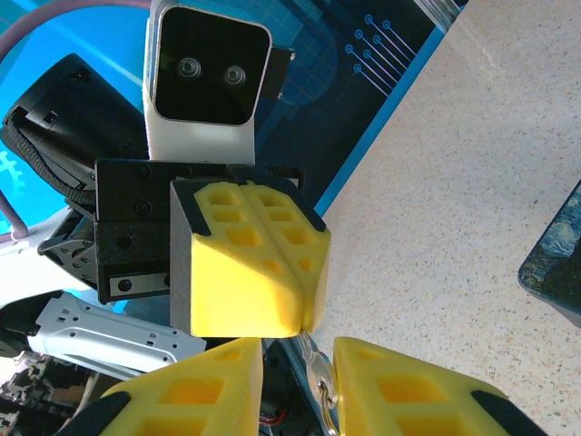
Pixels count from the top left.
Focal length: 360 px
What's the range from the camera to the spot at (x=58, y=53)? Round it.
About 61 cm.

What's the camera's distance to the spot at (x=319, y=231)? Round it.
About 13 cm.

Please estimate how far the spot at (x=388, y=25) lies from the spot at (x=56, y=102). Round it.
About 76 cm.

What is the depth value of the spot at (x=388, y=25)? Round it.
About 76 cm.

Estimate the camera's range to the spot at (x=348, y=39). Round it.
About 75 cm.

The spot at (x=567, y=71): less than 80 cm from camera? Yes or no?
Yes.

